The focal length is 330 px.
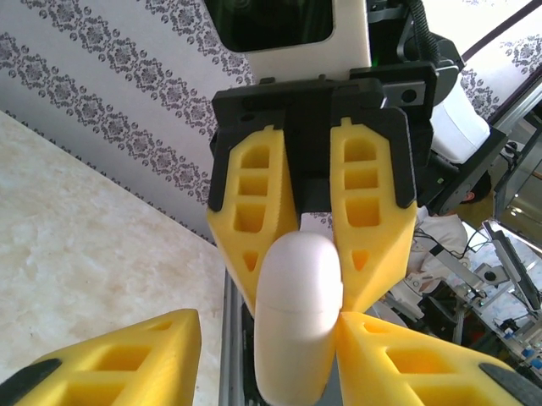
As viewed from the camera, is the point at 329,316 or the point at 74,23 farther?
the point at 74,23

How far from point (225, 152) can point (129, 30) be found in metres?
0.649

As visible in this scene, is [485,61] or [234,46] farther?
[485,61]

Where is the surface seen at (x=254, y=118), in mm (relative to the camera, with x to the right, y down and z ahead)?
(-4, -35, 135)

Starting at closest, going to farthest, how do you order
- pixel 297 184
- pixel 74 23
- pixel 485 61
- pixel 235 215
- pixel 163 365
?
pixel 163 365 < pixel 235 215 < pixel 297 184 < pixel 74 23 < pixel 485 61

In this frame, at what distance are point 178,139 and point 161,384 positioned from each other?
2.297 feet

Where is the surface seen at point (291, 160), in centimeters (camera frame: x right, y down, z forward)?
(1.2, -2.1, 15.8)

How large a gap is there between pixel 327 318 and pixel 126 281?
1.483 feet

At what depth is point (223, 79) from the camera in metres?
0.681

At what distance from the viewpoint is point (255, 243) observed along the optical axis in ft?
0.349

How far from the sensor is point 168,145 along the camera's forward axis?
722 mm

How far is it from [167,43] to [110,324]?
0.526 m

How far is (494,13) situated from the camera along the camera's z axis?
0.677m

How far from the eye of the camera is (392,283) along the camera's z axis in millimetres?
107

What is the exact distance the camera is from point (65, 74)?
2.153ft

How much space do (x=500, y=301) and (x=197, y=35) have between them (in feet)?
12.309

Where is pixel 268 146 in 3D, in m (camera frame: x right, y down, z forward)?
(0.001, -0.022, 0.123)

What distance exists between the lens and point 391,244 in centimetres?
9.7

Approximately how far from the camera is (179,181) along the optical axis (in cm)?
75.3

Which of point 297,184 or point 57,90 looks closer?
point 297,184

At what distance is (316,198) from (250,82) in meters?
0.578

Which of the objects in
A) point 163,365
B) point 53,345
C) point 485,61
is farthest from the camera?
point 485,61

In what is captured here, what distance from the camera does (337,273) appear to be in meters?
0.088
